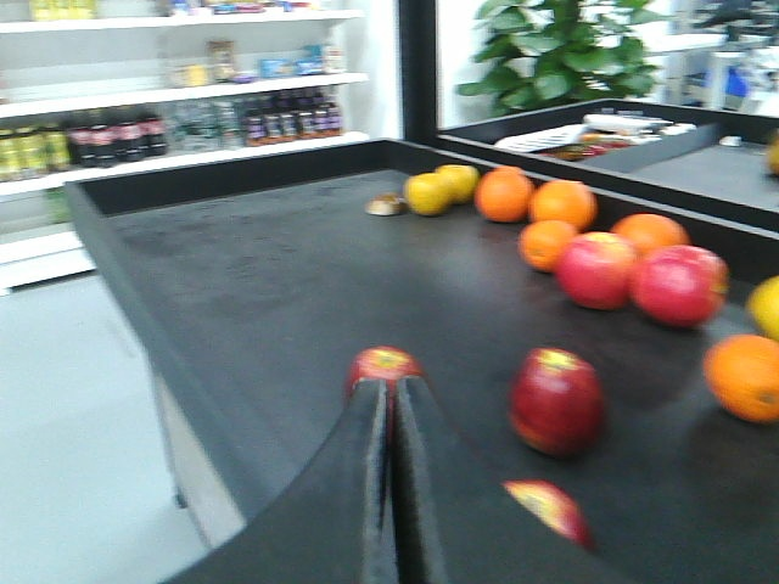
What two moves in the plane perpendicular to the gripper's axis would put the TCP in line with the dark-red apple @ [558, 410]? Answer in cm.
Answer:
Move 13.6 cm right and 19.9 cm down.
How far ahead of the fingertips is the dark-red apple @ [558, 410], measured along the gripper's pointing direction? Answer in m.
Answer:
I'd say 0.299 m.
